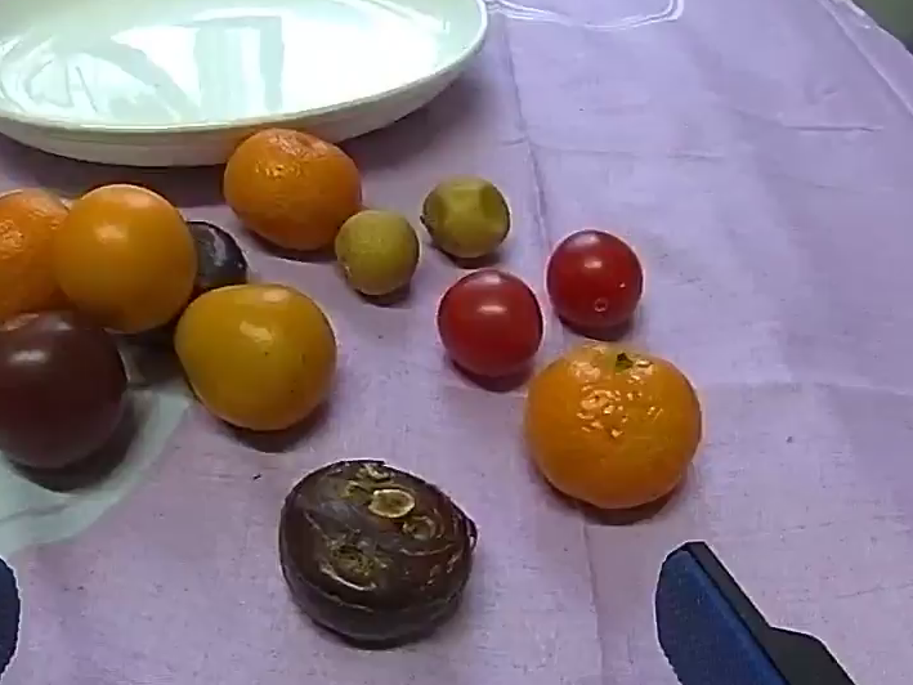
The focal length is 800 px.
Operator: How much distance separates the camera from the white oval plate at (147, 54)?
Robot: 36.7 cm
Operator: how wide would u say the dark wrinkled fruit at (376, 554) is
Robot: 4.1 cm
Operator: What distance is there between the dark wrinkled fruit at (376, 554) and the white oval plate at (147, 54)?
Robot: 29.9 cm
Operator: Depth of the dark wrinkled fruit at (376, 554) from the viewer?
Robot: 15.2 cm
